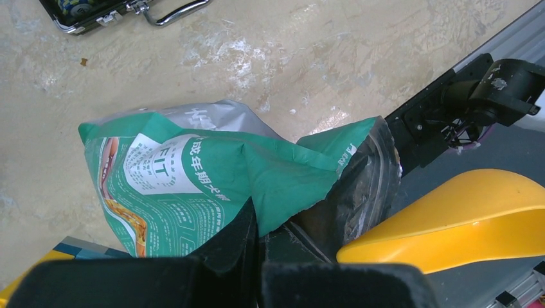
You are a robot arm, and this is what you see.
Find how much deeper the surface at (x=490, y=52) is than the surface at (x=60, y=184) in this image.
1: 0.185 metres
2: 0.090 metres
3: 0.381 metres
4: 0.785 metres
2
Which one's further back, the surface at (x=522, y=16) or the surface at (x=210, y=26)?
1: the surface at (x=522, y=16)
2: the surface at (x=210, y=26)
1
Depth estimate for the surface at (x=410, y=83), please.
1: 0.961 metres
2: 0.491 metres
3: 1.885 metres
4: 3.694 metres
2
